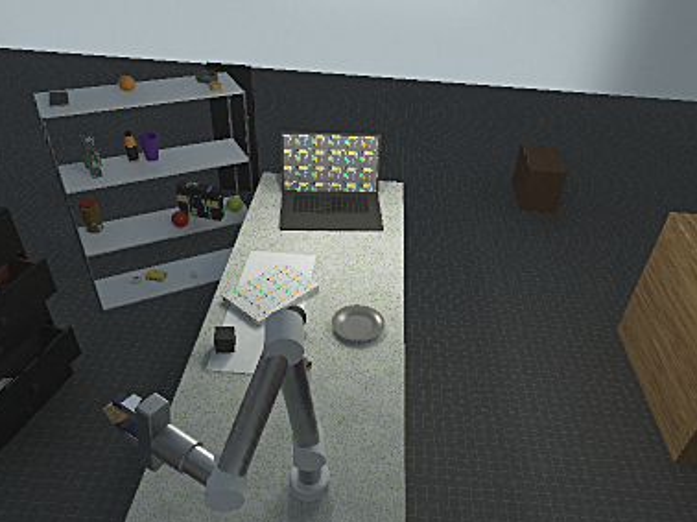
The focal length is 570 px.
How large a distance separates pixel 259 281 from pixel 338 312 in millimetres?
259

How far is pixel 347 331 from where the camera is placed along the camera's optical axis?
4.995ft

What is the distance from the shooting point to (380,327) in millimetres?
1524

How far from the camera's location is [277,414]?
1297mm

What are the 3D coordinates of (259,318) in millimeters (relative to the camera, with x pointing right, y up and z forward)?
(-238, -153, 1525)

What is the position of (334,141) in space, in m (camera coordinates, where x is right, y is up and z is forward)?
(-0.048, 0.418, 2.032)

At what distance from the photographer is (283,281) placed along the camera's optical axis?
5.432ft

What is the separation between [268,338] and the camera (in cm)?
87.2

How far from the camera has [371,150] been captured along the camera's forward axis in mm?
2048

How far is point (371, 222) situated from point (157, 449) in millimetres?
1194

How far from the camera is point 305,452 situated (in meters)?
1.032

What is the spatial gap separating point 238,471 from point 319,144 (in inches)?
54.24

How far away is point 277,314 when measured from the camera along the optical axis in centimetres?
90.2

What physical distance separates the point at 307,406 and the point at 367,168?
1245 mm

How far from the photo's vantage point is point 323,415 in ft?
4.254

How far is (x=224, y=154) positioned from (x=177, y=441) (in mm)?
2024

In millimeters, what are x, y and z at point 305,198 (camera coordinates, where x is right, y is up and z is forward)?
(-154, 222, 2059)

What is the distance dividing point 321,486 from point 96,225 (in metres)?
2.038
